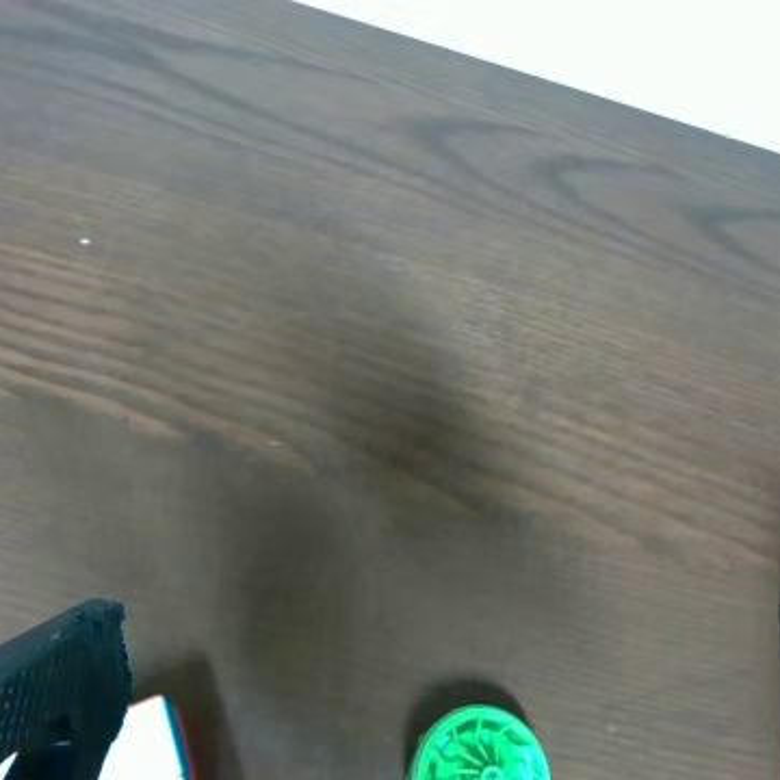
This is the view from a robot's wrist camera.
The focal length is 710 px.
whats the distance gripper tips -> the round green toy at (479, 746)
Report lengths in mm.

190

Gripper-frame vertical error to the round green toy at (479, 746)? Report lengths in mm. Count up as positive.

-159

